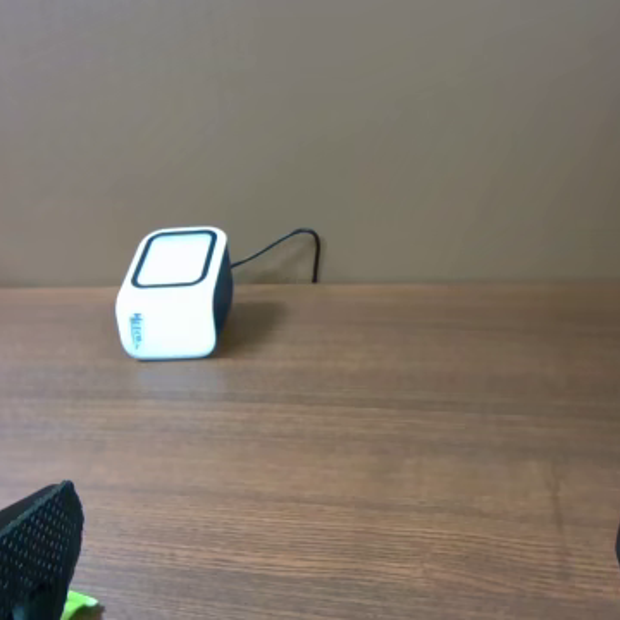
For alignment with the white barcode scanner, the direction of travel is left.
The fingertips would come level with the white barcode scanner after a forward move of fifteen inches.
